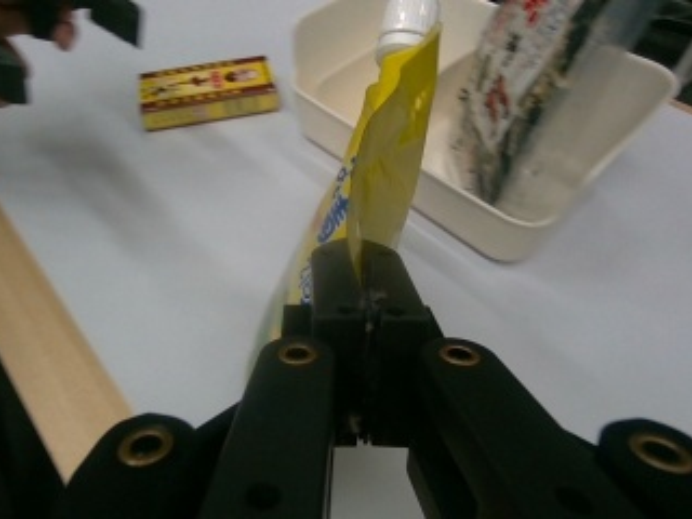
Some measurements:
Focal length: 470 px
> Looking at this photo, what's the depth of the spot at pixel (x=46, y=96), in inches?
17.1 inches.
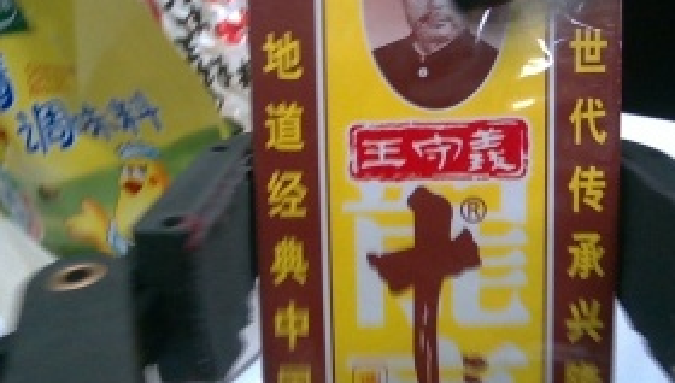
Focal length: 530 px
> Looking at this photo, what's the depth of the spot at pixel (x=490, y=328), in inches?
3.1 inches.
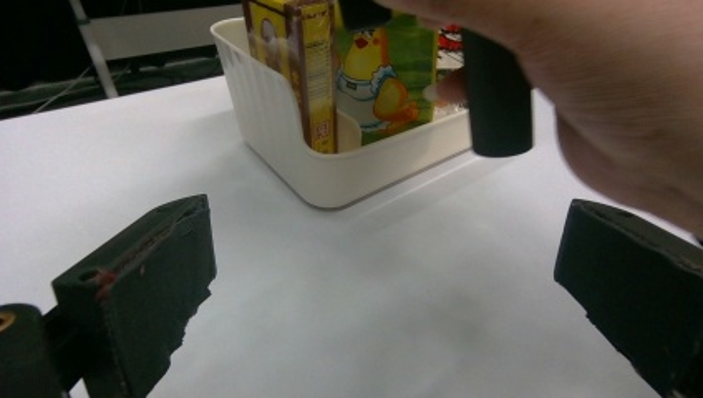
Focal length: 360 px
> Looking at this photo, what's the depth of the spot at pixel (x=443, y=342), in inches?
7.1 inches.
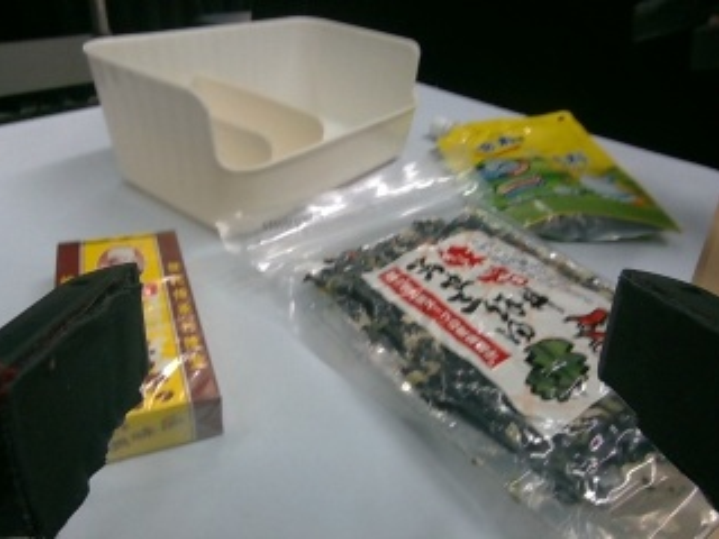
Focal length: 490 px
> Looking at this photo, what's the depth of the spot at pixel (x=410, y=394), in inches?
8.2 inches.
